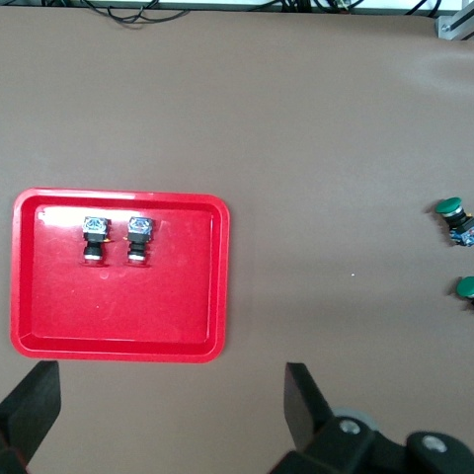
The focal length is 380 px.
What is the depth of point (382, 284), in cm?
64.0
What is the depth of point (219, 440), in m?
0.635
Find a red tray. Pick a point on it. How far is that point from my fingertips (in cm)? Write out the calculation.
Where the fingertips would meet: at (172, 385), depth: about 16.4 cm
Red tray: at (116, 310), depth: about 61.9 cm
Ahead = object depth - fingertip depth = 61.9 - 16.4 = 45.5 cm
Right of the fingertips: about -12.0 cm
Down from the fingertips: about 5.0 cm
Total distance = sqrt(ahead^2 + right^2 + down^2) = sqrt(45.5^2 + (-12.0)^2 + 5.0^2) = 47.3 cm
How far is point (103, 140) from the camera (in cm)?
61.0
